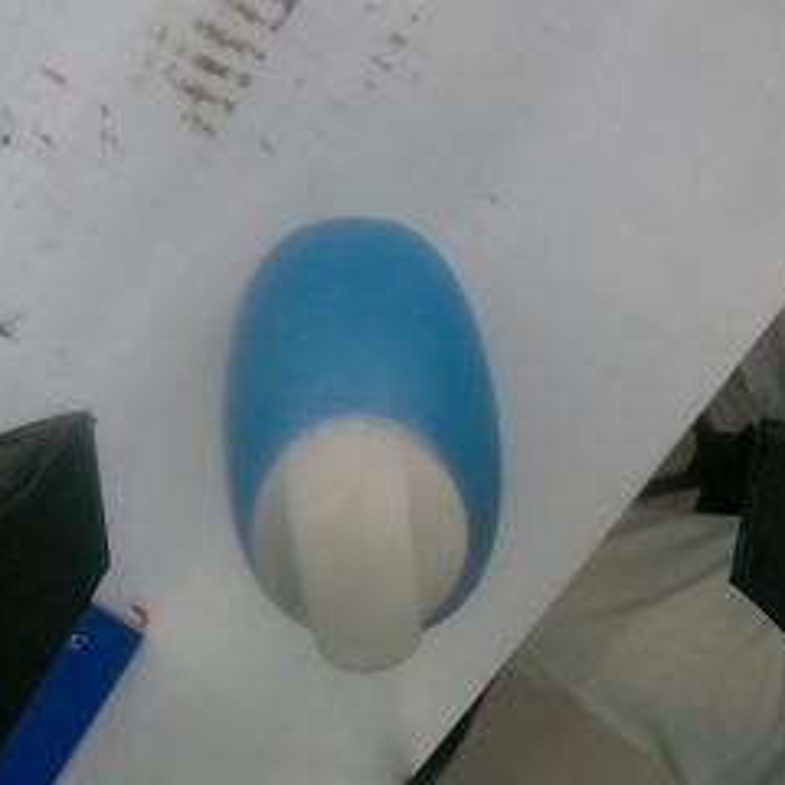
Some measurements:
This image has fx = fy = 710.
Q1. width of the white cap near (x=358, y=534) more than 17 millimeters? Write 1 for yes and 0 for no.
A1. 1

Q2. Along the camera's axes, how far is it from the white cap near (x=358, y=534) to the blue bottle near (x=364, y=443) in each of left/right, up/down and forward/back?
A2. 1 millimeter to the right, 12 millimeters up, 7 millimeters forward

